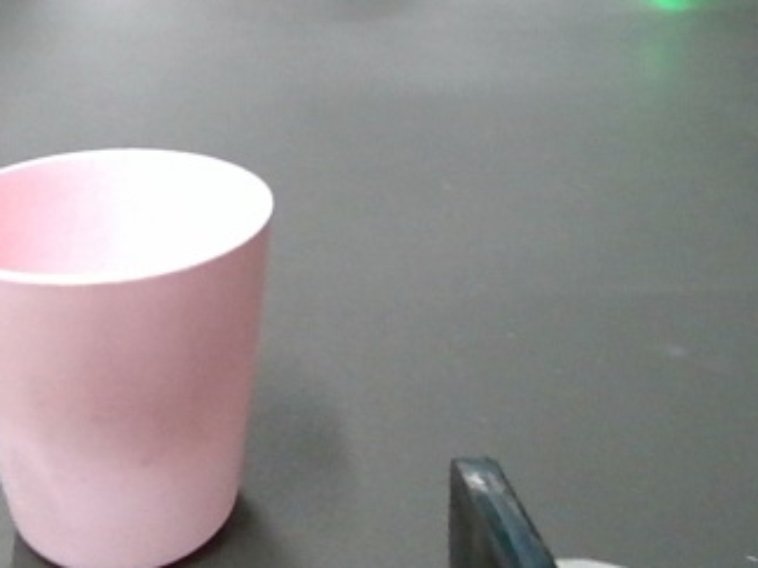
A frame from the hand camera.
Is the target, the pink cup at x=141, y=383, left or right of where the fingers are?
Left, as far as I can tell.
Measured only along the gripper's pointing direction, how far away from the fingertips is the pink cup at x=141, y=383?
Around 1.8 centimetres forward.
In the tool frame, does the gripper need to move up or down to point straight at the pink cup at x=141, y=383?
Go up.
